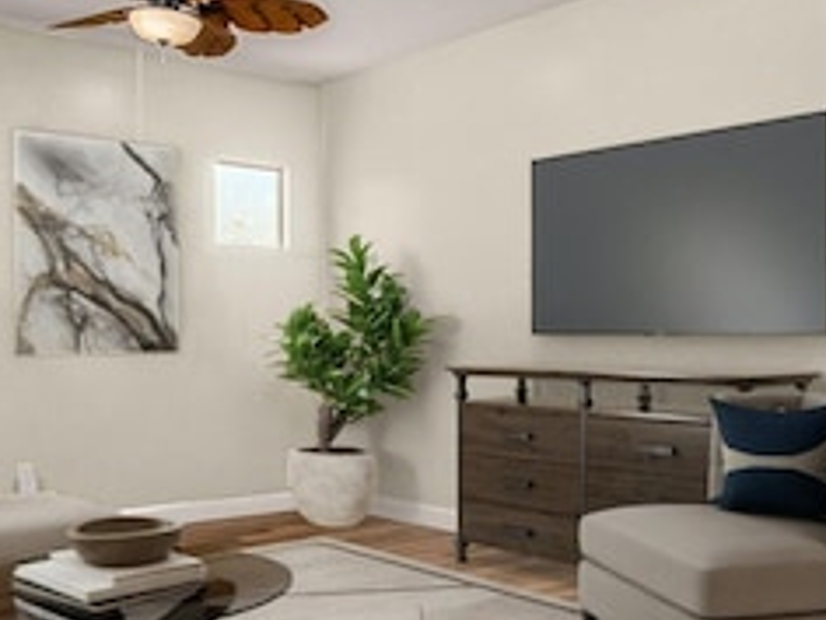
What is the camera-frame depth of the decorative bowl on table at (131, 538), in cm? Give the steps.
Edges: (70, 541), (179, 541)
Physical span across the line of sight ≈ 27.7 cm
Apparent span = 179 - 70 = 109 px
Focal length ≈ 1050 px
Depth = focal length * physical span / apparent span = 1050 * 27.7 / 109 = 266.8 cm
